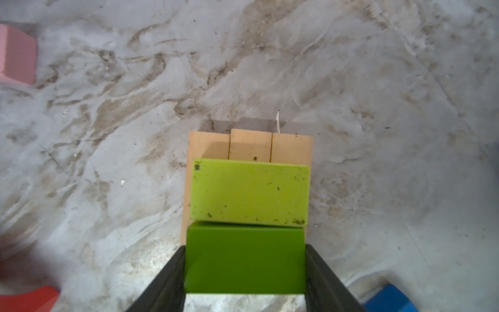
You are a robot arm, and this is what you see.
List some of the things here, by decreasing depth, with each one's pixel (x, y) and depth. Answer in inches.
light wooden block: [201, 144], 4.1 in
light wooden block: [297, 149], 4.1 in
light wooden block: [245, 145], 4.1 in
lime green block: [229, 191], 3.5 in
lime green block: [220, 258], 3.4 in

